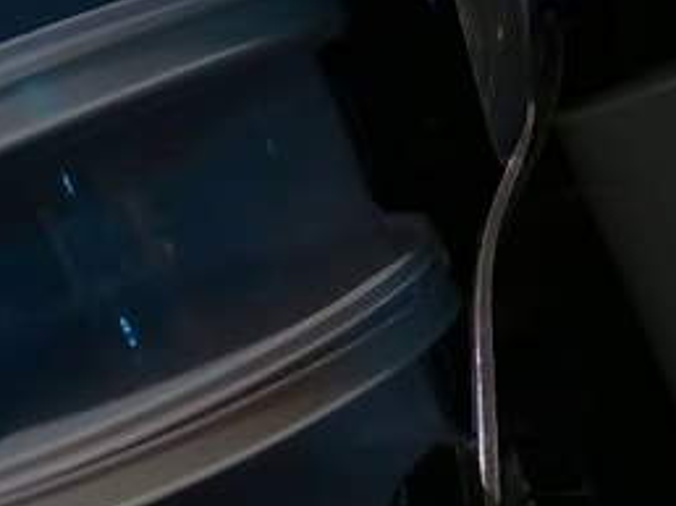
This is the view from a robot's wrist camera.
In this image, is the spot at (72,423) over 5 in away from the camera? Yes.
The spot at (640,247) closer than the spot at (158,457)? No.
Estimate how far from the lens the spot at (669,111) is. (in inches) The distance from the camera to the spot at (669,111) comes out to 13.2 in.
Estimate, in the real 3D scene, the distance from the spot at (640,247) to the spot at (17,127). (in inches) The vector from the spot at (640,247) to the spot at (17,127) has a length of 8.0 in.
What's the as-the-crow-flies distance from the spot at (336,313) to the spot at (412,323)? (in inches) The distance separating the spot at (336,313) and the spot at (412,323) is roughly 1.1 in.
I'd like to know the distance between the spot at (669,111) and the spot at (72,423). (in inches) The 3D distance between the spot at (669,111) and the spot at (72,423) comes to 8.1 in.
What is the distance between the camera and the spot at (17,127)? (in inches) The spot at (17,127) lies at roughly 11.8 in from the camera.
